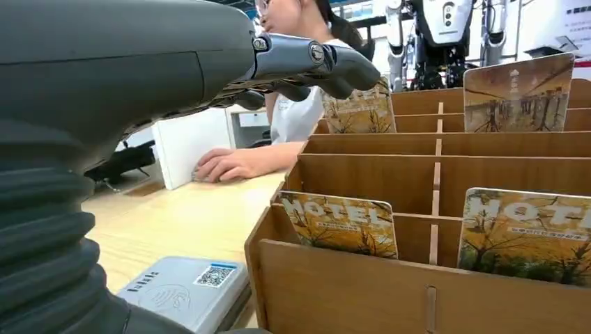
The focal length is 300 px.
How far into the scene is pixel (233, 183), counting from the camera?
Looks like 0.477 m.

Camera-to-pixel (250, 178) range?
I'd say 0.483 m.

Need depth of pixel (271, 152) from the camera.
Depth: 0.491 m.

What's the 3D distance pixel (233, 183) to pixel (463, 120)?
Estimated: 0.353 m.

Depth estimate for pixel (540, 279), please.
The depth is 0.120 m.

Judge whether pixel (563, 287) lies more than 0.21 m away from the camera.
No.

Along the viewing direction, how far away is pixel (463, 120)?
About 0.206 m.

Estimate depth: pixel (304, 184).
Around 0.227 m.

